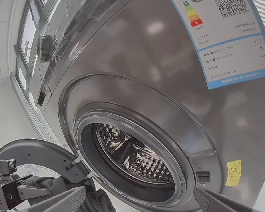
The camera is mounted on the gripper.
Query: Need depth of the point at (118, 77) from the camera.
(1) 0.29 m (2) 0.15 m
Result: 2
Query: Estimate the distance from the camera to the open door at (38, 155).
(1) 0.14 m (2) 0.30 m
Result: 2
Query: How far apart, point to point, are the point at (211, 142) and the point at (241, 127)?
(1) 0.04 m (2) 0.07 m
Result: 1
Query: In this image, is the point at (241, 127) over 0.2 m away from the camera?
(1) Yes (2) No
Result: 2
